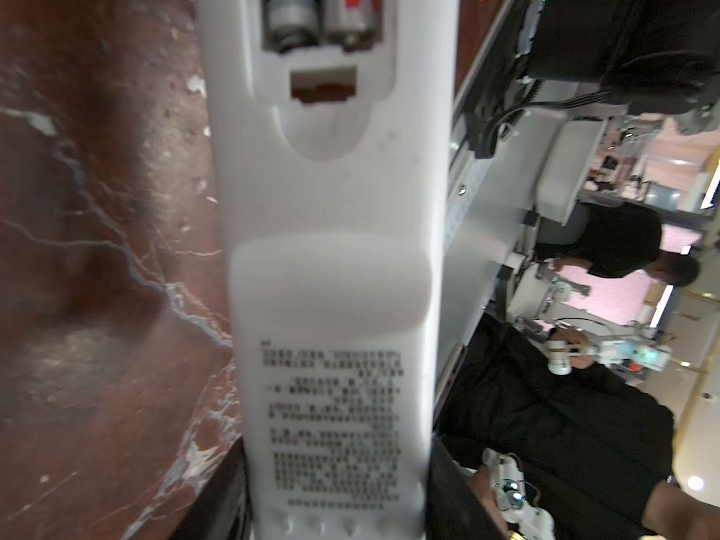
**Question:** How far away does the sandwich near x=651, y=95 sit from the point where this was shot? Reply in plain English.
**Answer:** I can't find the sandwich in this picture.

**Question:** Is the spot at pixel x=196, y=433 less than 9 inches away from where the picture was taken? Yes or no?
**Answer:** yes

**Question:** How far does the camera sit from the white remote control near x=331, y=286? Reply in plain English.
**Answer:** I'd say 2.6 inches.

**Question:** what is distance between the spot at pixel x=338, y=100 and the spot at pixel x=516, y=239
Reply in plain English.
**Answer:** It comes to 30.0 inches.

